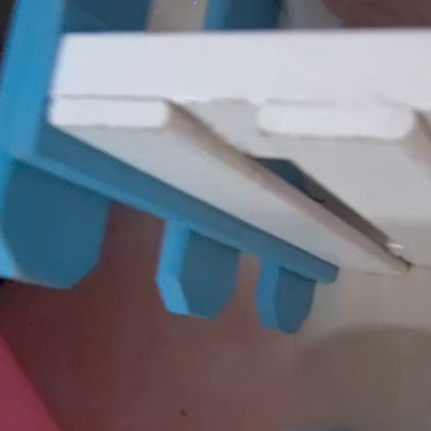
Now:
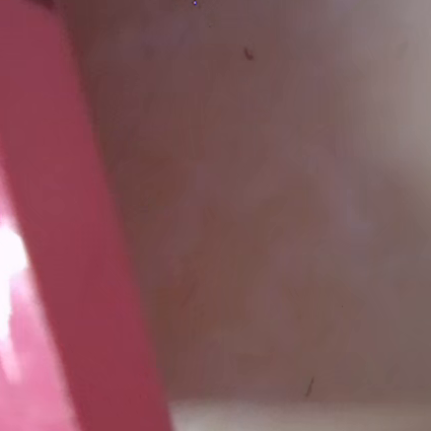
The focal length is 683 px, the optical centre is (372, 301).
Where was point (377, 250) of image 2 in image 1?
out of view
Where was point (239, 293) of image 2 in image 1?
out of view
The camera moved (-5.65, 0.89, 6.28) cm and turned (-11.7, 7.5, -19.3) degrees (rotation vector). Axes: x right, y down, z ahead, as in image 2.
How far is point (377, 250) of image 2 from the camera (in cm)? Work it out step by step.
Match in image 1: out of view, so can't triangulate
Depth by eye ≈ 11.6 cm
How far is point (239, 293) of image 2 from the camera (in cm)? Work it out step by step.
Match in image 1: out of view, so can't triangulate
Depth by eye ≈ 12.0 cm
